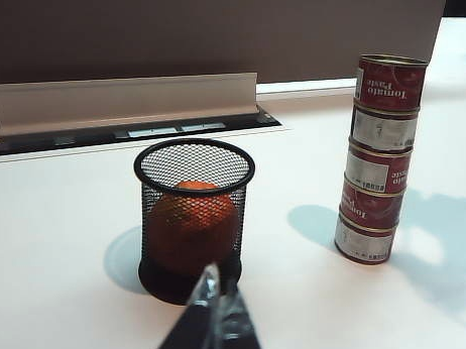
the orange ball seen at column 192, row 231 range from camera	32.7cm
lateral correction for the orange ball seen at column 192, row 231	Left
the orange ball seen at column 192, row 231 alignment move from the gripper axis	4.3cm to the left and 15.2cm down
